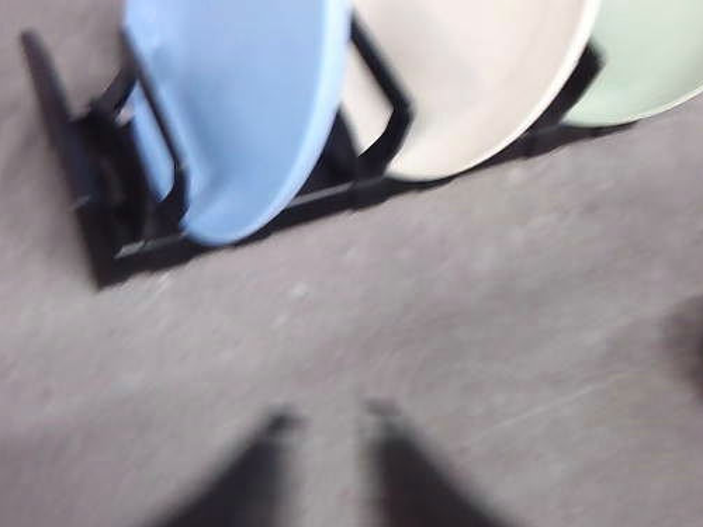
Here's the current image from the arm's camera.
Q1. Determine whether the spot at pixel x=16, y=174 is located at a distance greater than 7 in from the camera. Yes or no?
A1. Yes.

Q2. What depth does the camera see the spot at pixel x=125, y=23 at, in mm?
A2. 373 mm.

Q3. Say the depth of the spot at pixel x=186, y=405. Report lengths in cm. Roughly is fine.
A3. 33 cm.

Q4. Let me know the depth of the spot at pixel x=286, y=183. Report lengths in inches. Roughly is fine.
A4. 11 in.

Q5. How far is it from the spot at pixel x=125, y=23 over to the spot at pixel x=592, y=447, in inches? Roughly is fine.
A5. 14 in.

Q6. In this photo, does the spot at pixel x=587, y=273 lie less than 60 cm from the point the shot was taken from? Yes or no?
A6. Yes.

